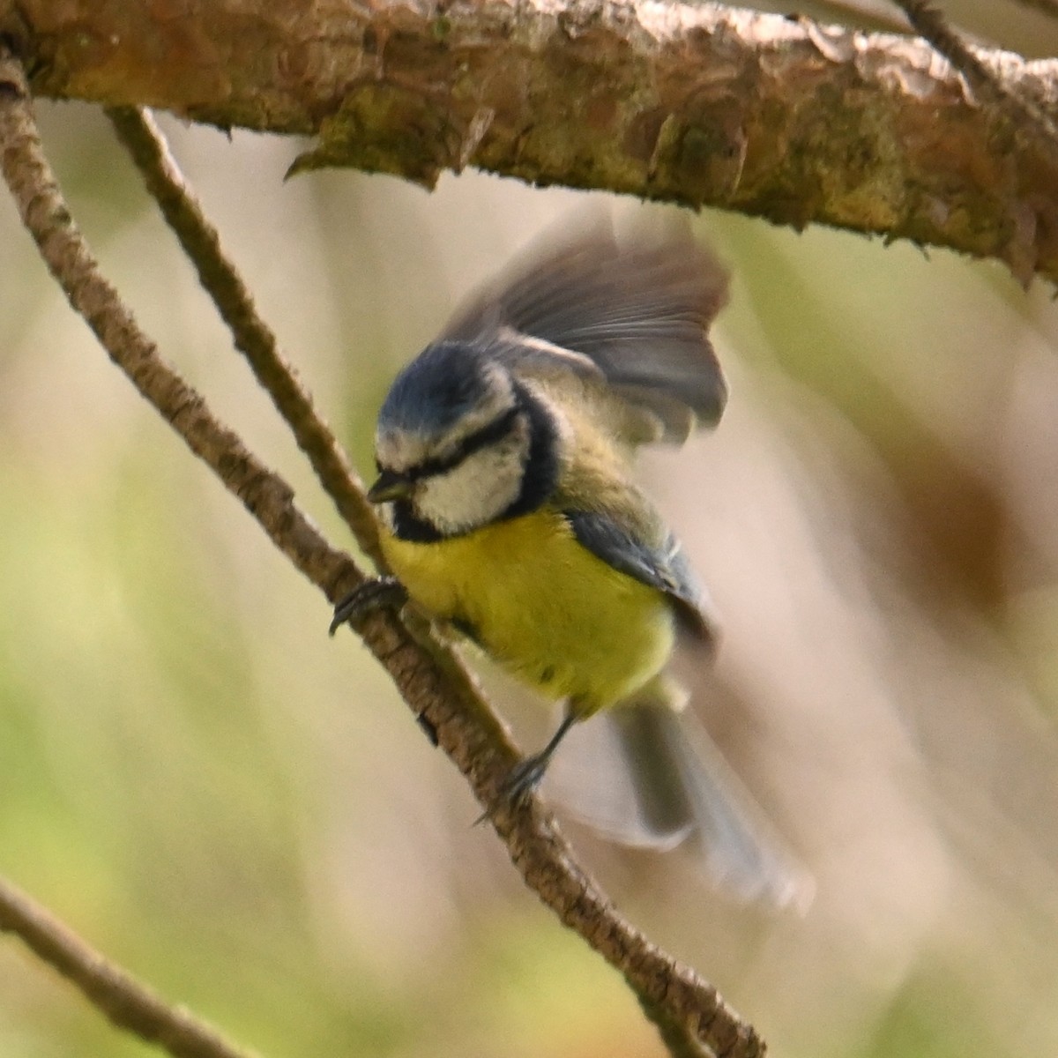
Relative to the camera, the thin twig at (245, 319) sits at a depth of 36 centimetres.
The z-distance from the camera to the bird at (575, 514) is 39 centimetres.
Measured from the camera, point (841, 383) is 56 centimetres away.
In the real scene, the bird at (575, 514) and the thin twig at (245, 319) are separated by 7 centimetres, point to point.
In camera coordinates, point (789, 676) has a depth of 51 centimetres.
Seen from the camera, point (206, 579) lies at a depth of 48 centimetres.
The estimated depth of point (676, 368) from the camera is 40 centimetres.
